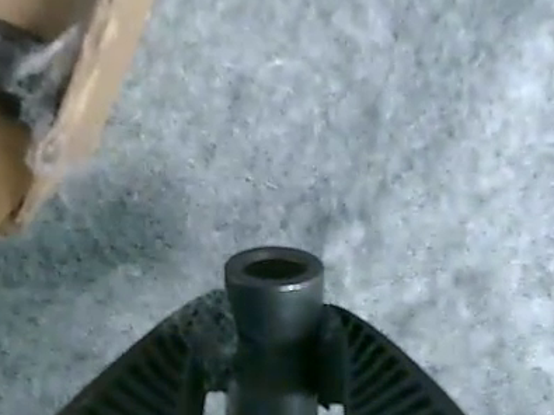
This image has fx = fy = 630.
- sensor-to-spot at pixel (110, 192) distance: 18.4 cm.
- the spot at pixel (483, 196) z-depth: 17.0 cm.
- the dark sleeve at (274, 327) distance from lens: 11.2 cm.
- the spot at pixel (267, 28) camera distance: 16.1 cm.
- additional distance the spot at pixel (328, 105) beyond the spot at pixel (284, 264): 4.3 cm.
- viewer distance to the spot at pixel (473, 118): 16.2 cm.
